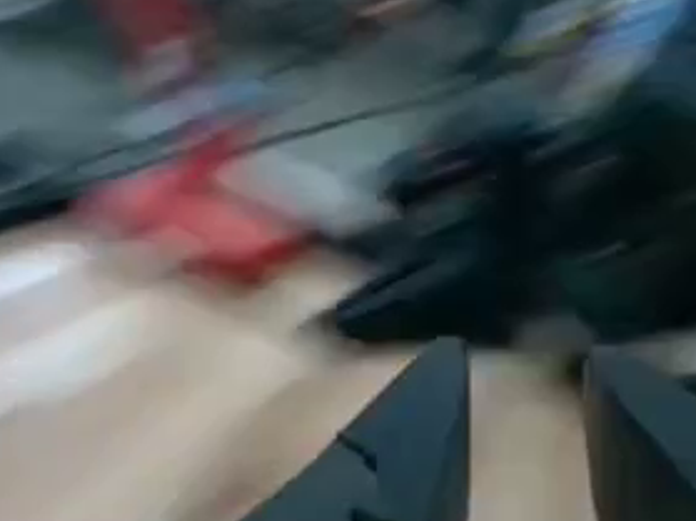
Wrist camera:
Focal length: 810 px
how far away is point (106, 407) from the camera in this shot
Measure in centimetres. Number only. 41.7
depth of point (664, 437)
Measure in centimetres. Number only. 7.4
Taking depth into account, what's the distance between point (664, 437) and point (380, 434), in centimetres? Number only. 2.7
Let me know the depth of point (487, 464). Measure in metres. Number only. 0.475
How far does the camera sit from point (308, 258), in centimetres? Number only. 67.2
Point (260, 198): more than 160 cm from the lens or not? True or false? False.
